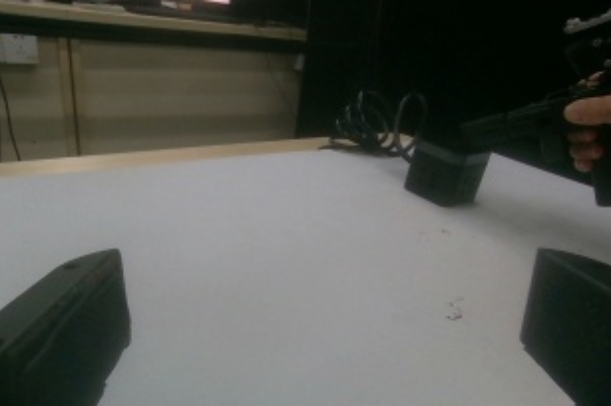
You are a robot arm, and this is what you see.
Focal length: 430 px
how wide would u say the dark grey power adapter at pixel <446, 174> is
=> About 0.07 m, judging by the image.
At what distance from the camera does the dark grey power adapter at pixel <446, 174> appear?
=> Close to 0.43 m.
